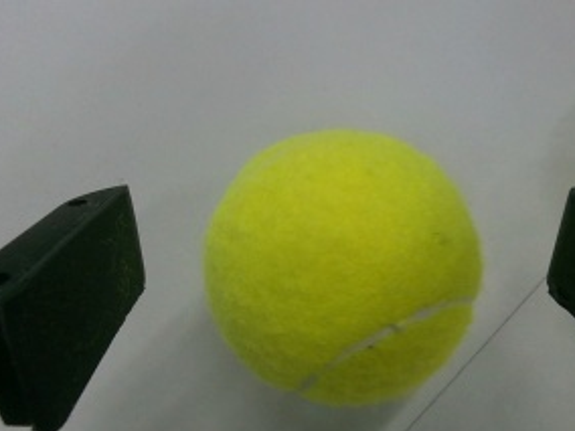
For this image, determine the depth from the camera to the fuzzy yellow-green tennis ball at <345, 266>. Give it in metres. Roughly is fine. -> Roughly 0.08 m.
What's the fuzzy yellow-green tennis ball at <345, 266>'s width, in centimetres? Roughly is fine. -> Roughly 6 cm.
